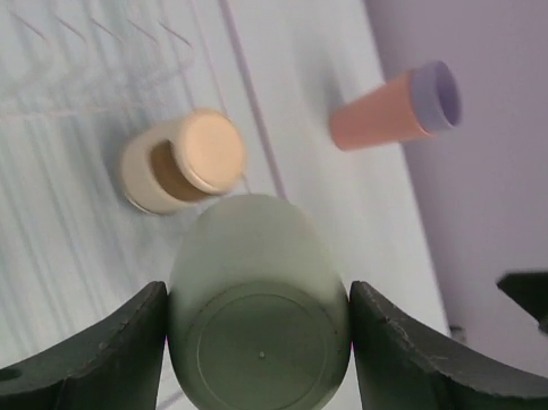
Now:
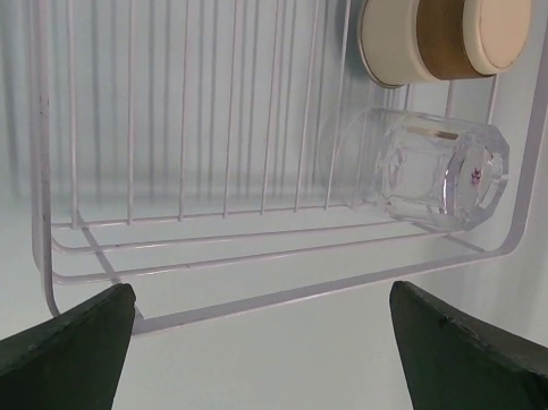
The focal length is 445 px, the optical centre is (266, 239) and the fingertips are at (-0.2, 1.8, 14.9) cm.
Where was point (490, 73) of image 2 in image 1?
[215, 191]
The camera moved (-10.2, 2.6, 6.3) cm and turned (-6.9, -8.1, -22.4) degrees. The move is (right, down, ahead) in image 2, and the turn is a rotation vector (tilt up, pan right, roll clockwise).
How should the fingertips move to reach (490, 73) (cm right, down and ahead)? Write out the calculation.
In image 1: (215, 191)
Lens distortion: small
Without the rotation = (215, 191) rotated by (6.9, 8.1, 22.4) degrees = (309, 133)
Parallax in x = 309 − 490 = -181 px
Pixels from centre = 309 − 266 = 43 px
Depth = (focal length × move right − pixels from centre × move ahead) / parallax = (445 × (-10.2) − 43 × 6.3) / (-181) = (-4539 − 270.9) / (-181) = -4809.9 / (-181) = 26.6 cm
Right of the camera ≈ 13.6 cm
Down from the camera ≈ -10.1 cm
From the fingertips = (right, down, depth) − fingertips = (13.6, -10.1, 26.6) − (-0.2, 1.8, 14.9) = (13.8, -11.9, 11.7) cm
Between the fingers? no
